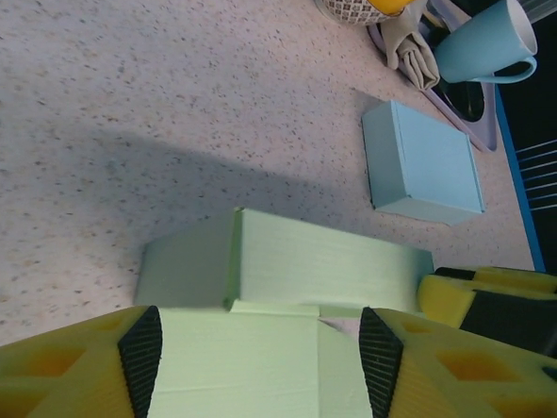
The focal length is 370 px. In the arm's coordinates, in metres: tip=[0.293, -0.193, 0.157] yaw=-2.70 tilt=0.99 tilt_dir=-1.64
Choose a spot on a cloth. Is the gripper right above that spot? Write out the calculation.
Cloth: pixel (407, 45)
Spot straight below the gripper: (104, 323)
Offset right in the picture ≈ 0.271 m
Offset up in the picture ≈ 0.297 m
Picture right, in the arm's axes = (cos(yaw), sin(yaw)) = (cos(-2.70), sin(-2.70)) = (-0.904, -0.427)
Picture up, in the arm's axes = (-sin(yaw), cos(yaw)) = (0.427, -0.904)
Move = offset right × picture right + offset up × picture up = 0.271 × (-0.904, -0.427) + 0.297 × (0.427, -0.904) = (-0.118, -0.384) m
Goal = tip + move = (0.293, -0.193) + (-0.118, -0.384) = (0.175, -0.577) m
Distance to move = √((-0.118)² + (-0.384)²) = 0.402 m
Lined up (within 0.02 m)? 0.402 ≥ 0.02, so no
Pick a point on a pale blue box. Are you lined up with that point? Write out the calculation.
Pale blue box: pixel (419, 158)
Spot straight below the gripper: (104, 323)
Offset right in the picture ≈ 0.271 m
Offset up in the picture ≈ 0.159 m
Picture right, in the arm's axes = (cos(yaw), sin(yaw)) = (cos(-2.70), sin(-2.70)) = (-0.904, -0.427)
Picture up, in the arm's axes = (-sin(yaw), cos(yaw)) = (0.427, -0.904)
Move = offset right × picture right + offset up × picture up = 0.271 × (-0.904, -0.427) + 0.159 × (0.427, -0.904) = (-0.177, -0.259) m
Goal = tip + move = (0.293, -0.193) + (-0.177, -0.259) = (0.116, -0.452) m
Distance to move = √((-0.177)² + (-0.259)²) = 0.314 m
Lined up (within 0.02 m)? 0.314 ≥ 0.02, so no
